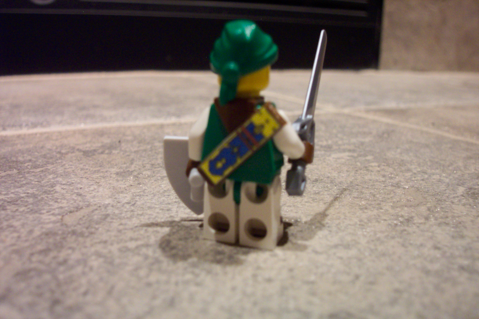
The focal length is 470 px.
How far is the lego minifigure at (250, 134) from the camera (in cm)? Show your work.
Opposite edges: (268, 34), (214, 240)
Real size ≈ 4.4 cm
Size in the image = √((268 − 214)² + (240 − 34)²) = 213 px
Depth = focal length × real size / size in the image = 470 × 4.4 / 213 = 9.7 cm
